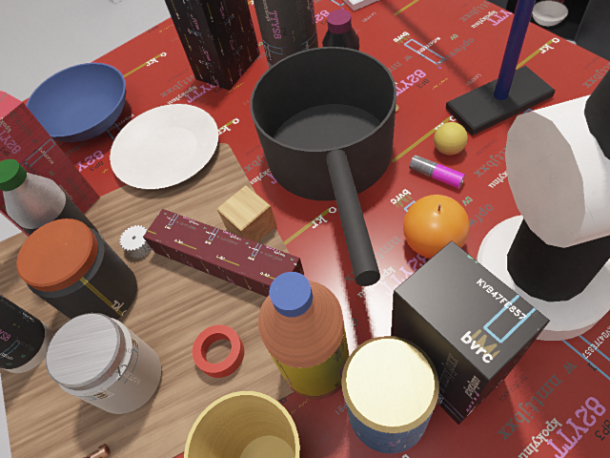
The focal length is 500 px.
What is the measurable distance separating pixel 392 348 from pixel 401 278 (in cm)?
16.1

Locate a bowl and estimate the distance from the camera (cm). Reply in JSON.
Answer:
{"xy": [79, 101], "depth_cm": 75.6}

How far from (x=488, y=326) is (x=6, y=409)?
487 millimetres

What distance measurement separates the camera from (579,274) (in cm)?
42.3

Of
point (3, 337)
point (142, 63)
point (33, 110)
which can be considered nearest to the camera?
point (3, 337)

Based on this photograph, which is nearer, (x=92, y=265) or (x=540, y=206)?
(x=540, y=206)

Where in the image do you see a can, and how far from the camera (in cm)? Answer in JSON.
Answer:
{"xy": [390, 393], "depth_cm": 37.4}

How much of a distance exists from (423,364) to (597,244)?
16.2 cm

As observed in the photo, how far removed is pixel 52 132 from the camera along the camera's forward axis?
0.714m

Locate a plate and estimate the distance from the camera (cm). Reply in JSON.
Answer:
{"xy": [164, 146], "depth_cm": 68.5}

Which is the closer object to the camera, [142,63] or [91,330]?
[91,330]

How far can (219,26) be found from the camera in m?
0.664

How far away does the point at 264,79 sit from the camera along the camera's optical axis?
606 mm

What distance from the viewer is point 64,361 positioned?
0.431m

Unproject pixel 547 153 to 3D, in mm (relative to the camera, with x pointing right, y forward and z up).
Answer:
(163, 334, 51)

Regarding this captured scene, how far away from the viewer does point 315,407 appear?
1.579 ft

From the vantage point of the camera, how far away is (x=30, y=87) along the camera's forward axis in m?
2.075

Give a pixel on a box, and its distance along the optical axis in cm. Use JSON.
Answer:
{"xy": [219, 252], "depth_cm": 54.2}

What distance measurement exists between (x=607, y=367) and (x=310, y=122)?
1.458ft

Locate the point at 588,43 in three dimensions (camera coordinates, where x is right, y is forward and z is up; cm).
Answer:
(98.2, 171.7, 64.2)

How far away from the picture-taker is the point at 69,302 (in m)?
0.492
